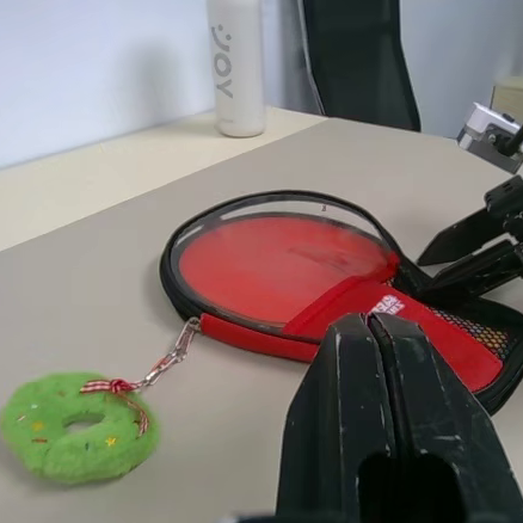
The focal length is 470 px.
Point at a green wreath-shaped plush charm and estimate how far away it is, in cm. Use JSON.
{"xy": [120, 441], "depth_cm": 22.6}
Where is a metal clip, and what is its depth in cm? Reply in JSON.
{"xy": [176, 357], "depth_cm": 28.6}
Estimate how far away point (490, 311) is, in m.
0.313
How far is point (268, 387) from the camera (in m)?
0.268
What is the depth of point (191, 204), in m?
0.481
